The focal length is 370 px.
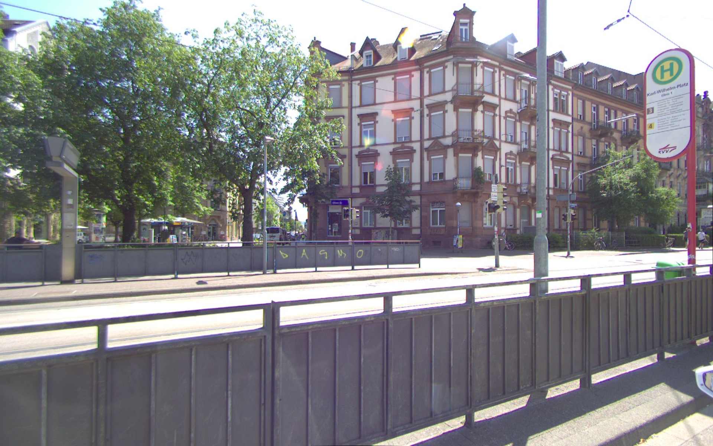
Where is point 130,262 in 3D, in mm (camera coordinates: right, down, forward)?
(-6155, 953, 9863)

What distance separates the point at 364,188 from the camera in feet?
111

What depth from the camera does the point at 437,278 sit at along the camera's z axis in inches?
438

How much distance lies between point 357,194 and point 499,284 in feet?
80.8

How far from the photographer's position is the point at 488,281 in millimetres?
10605

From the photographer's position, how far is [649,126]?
490cm

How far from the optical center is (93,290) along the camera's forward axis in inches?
310

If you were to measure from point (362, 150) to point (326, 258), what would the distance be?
22.7 meters

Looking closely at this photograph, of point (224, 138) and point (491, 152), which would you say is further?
point (491, 152)

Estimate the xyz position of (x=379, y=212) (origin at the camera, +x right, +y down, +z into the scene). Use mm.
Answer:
(1820, -1174, 33374)

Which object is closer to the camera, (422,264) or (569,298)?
(569,298)

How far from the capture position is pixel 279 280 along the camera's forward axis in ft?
32.4

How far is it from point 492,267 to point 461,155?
59.9ft

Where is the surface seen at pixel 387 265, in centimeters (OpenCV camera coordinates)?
(104, 141, 1328)

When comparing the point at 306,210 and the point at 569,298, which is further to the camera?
the point at 306,210

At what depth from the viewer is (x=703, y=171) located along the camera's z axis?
50.3m

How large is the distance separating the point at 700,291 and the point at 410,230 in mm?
27609

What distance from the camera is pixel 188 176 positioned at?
772 inches

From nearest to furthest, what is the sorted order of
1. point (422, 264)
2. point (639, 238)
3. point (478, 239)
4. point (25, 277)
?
point (25, 277) → point (422, 264) → point (478, 239) → point (639, 238)

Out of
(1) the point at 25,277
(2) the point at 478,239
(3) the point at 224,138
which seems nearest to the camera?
(1) the point at 25,277

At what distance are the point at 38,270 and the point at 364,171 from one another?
3013cm

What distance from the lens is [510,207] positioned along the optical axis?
32.9 meters

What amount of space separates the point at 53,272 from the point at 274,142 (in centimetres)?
1158
